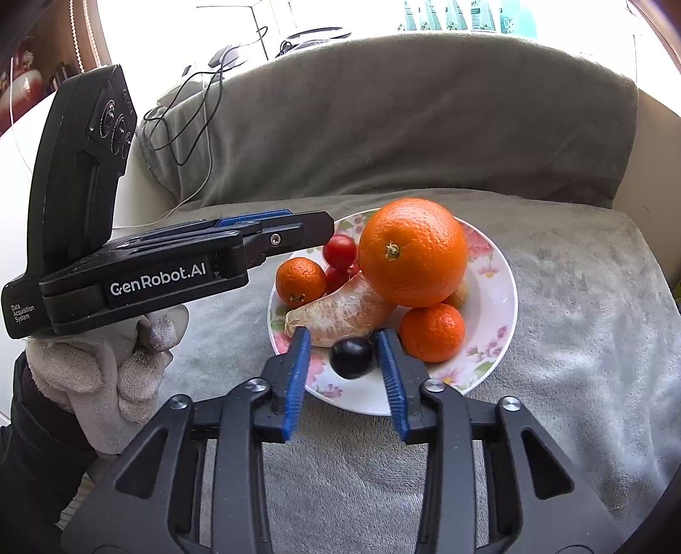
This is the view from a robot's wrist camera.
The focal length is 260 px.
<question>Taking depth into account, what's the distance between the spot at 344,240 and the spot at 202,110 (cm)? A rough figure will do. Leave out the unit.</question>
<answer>32</answer>
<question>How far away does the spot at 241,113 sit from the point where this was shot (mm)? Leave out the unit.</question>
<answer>303</answer>
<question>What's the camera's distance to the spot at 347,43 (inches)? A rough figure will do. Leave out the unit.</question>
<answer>8</answer>
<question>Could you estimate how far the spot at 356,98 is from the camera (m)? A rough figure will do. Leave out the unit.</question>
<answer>0.26</answer>
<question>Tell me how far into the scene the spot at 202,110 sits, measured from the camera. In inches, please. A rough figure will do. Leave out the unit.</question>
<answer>12</answer>
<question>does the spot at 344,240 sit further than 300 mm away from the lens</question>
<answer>no</answer>
